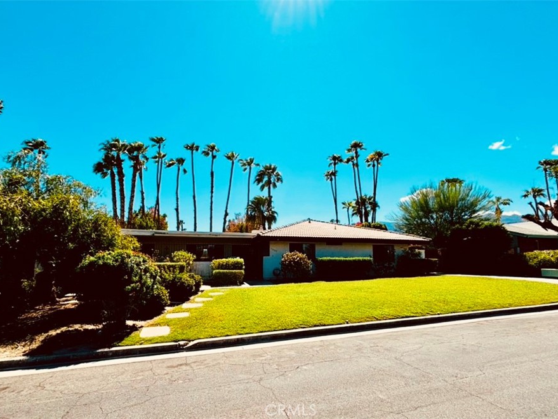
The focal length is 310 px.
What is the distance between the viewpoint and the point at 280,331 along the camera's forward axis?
23.0ft

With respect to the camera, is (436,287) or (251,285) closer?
(436,287)

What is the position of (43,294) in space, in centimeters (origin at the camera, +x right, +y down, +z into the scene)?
(-840, 301, 1069)

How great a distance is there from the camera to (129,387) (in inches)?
172

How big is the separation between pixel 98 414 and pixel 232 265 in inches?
542

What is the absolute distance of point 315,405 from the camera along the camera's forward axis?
3.75 metres

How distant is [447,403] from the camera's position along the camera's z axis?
382cm

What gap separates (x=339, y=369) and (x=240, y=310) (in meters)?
4.45

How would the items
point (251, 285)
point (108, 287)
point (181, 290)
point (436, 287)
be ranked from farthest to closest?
point (251, 285) > point (436, 287) > point (181, 290) > point (108, 287)

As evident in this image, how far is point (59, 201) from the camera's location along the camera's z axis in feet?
27.0

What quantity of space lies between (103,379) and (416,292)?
11.1m

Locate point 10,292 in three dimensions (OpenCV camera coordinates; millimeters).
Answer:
(-7788, 2398, 8661)

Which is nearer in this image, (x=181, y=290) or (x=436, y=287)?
(x=181, y=290)

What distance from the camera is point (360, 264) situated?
2028 cm

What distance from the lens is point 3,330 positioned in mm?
7259

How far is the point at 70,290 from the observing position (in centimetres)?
731

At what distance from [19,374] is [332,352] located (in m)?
5.42

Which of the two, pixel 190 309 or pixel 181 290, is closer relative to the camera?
pixel 190 309

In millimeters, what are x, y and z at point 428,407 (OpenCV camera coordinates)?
(1745, 2320, 3708)

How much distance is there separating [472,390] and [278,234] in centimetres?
1673

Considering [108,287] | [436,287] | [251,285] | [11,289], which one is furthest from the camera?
[251,285]

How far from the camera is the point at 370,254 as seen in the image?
2285 centimetres

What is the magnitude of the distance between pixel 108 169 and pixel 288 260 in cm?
2524
